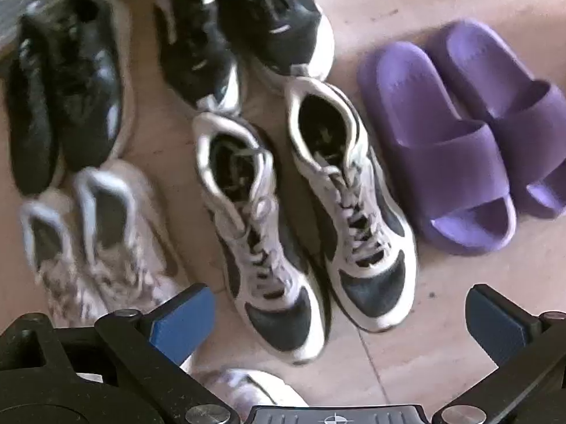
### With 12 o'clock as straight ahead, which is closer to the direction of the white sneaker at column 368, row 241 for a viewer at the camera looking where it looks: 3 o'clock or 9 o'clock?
3 o'clock

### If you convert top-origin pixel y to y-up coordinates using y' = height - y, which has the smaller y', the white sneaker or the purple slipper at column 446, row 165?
The white sneaker

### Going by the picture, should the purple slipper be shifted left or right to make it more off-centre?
Right

